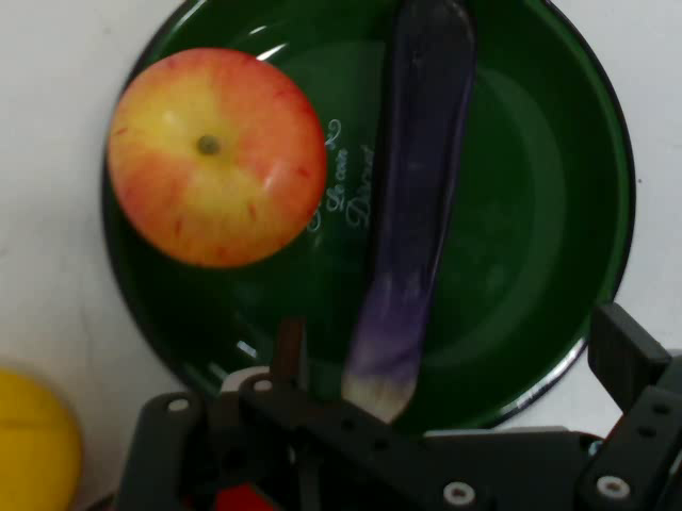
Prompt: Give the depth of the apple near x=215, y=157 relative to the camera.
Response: Close to 24.0 cm.

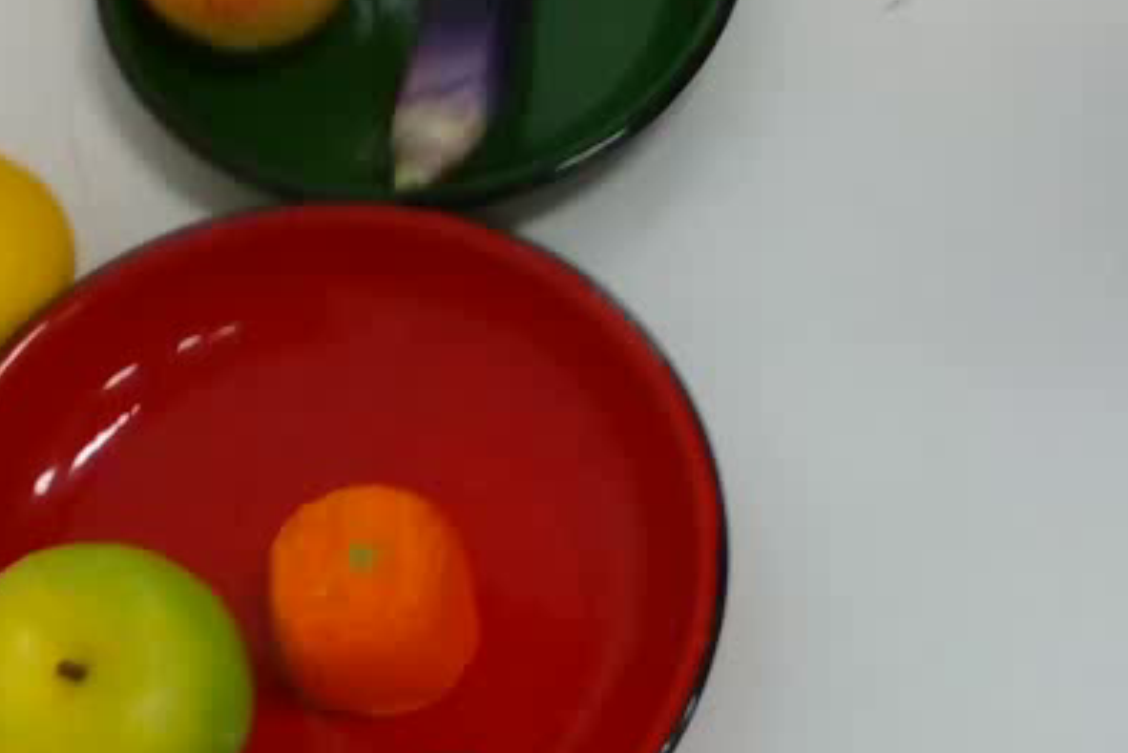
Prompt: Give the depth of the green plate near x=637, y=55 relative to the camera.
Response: Close to 59.3 cm.

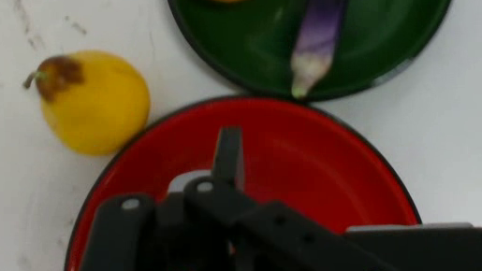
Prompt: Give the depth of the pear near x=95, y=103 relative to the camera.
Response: Close to 38.0 cm.

